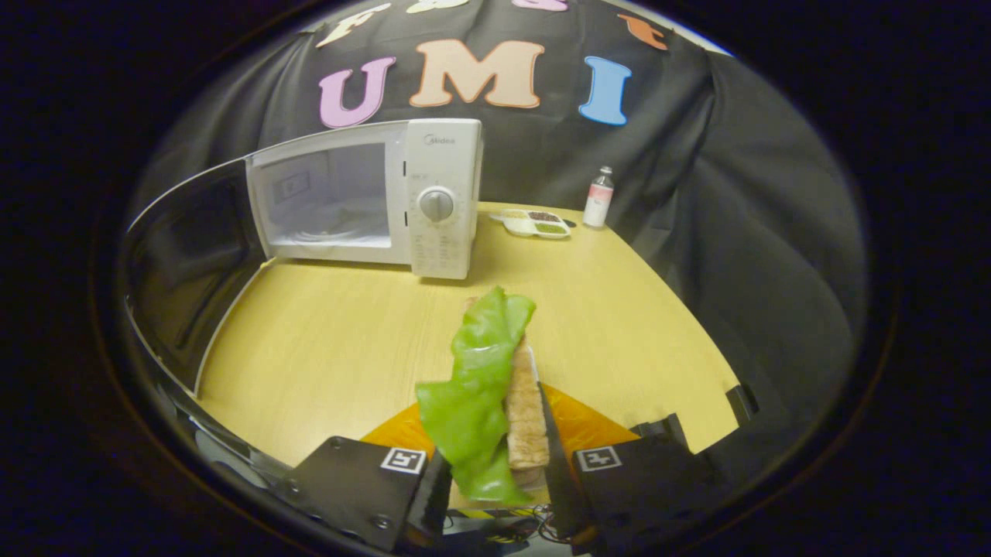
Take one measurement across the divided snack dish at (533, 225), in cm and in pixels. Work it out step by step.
Actual size ≈ 18.4 cm
Edge pixels: (495, 220), (569, 227)
Apparent size = √((569 - 495)² + (227 - 220)²) = 74 px
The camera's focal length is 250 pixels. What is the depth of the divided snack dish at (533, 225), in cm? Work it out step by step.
Distance = focal length × actual size / apparent size = 250 × 18.4 / 74 = 62.2 cm
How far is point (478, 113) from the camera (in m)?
0.54
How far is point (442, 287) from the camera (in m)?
0.36
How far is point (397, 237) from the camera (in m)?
0.34
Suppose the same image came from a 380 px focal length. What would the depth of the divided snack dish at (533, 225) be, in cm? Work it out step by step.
Distance = focal length × actual size / apparent size = 380 × 18.4 / 74 = 94.5 cm
